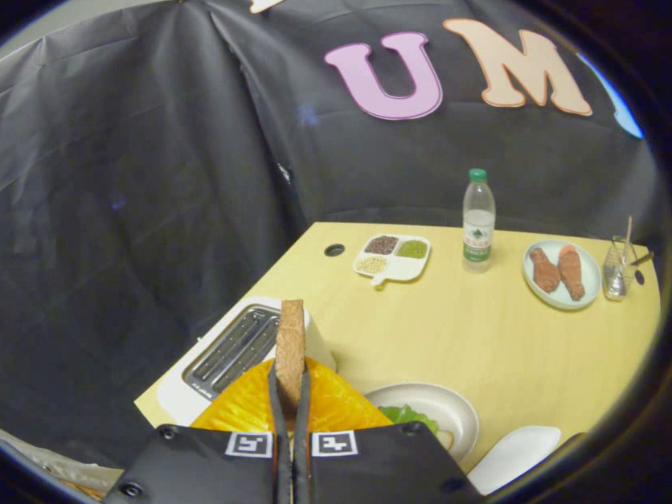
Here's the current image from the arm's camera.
the toaster at <222, 354> / the greens at <409, 415> distance:
0.249 m
the toaster at <222, 354> vs the bread slice at <290, 350> nearer:
the bread slice
point <320, 402> distance from viewpoint:
0.090 m
range to the greens at <409, 415>:
0.261 m
